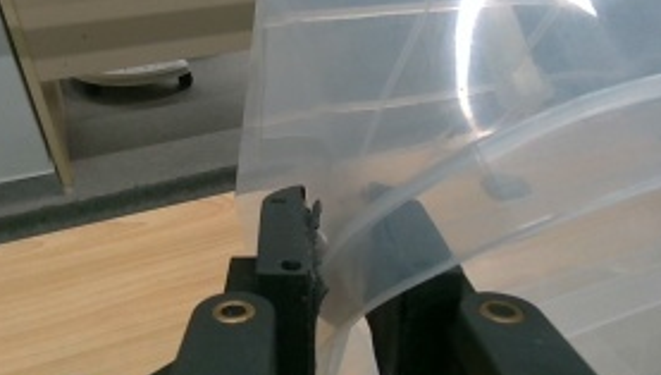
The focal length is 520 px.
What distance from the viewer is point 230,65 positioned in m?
2.00

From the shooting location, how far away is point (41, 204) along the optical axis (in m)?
1.30

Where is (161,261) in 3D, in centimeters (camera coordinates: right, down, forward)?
(-13.6, 5.9, 40.2)

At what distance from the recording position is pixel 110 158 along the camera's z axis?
1.48 meters

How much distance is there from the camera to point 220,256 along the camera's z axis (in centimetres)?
41.2

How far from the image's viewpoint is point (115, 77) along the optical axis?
5.610 ft

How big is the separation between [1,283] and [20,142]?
1033mm

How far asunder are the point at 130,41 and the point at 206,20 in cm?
20.0

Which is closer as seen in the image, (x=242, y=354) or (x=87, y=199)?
(x=242, y=354)

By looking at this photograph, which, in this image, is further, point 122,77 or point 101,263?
point 122,77

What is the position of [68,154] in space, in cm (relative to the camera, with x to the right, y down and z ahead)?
(-78.9, -10.1, 148.3)

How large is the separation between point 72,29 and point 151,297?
41.07 inches

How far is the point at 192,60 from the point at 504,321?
2.10 metres

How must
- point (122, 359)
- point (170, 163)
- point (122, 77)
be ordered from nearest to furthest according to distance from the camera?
point (122, 359)
point (170, 163)
point (122, 77)

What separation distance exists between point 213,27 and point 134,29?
20.0 centimetres

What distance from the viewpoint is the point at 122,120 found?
1650 mm

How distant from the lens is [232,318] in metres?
0.07

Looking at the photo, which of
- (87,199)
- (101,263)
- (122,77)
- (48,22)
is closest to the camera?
(101,263)

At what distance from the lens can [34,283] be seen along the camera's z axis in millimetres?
374

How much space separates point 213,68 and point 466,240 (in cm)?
202.2

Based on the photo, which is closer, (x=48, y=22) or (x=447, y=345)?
(x=447, y=345)

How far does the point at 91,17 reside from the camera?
1.18 metres

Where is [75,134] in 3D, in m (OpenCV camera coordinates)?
(-0.810, -0.167, 1.568)
